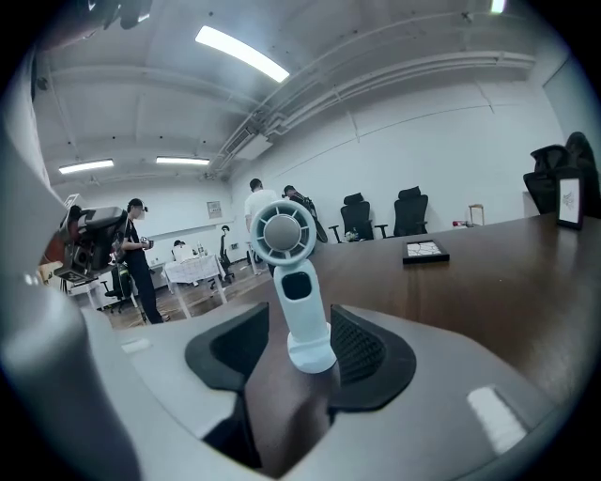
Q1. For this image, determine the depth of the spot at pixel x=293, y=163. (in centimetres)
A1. roughly 298.1 centimetres

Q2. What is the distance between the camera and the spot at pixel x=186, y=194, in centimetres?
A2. roughly 353.4 centimetres

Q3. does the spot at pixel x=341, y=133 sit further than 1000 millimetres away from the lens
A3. yes

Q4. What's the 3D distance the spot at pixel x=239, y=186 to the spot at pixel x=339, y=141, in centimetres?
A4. roughly 340.7 centimetres

